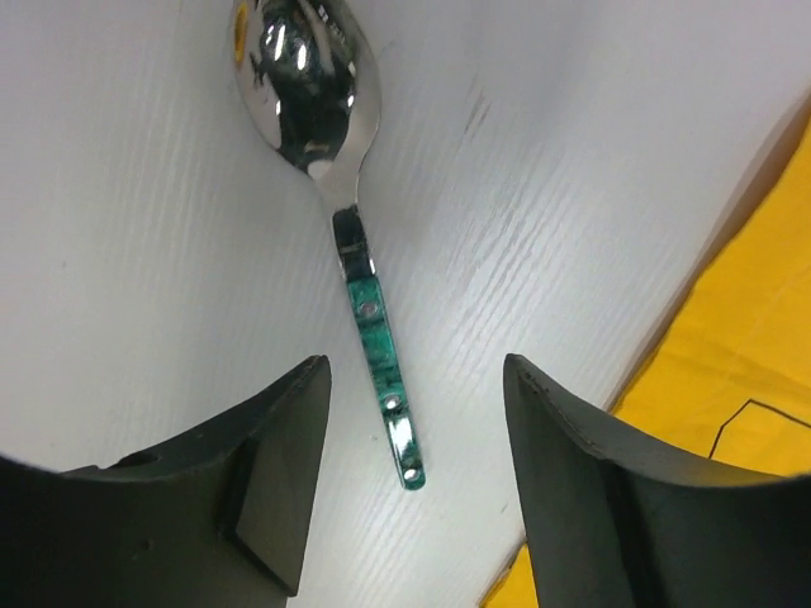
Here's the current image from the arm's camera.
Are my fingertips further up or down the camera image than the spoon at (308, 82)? Down.
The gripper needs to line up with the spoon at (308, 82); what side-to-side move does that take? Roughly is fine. Left by 3cm.
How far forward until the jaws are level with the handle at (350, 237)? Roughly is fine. 5cm.
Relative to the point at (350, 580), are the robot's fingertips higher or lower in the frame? Higher.
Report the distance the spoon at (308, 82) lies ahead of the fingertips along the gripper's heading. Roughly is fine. 6cm.
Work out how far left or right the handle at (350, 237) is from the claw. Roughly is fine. Left by 2cm.
